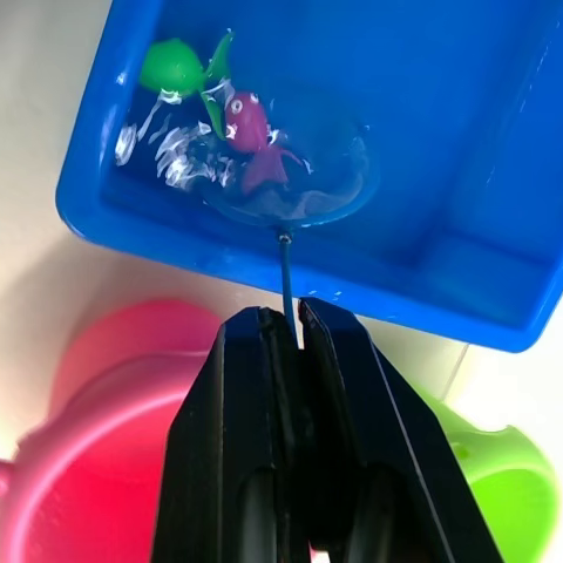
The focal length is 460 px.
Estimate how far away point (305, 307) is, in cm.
8.6
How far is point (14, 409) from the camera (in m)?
0.220
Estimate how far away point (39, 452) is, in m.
0.129
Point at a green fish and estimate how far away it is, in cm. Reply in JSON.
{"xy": [174, 65], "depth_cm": 16.5}
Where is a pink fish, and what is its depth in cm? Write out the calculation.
Pixel: (252, 128)
Edges: (245, 93), (273, 181)
Size in pixels = √((273 - 245)² + (181 - 93)²) = 92 px
True size ≈ 3.8 cm
Depth = focal length × true size / size in pixels = 460 × 3.8 / 92 = 19.0 cm
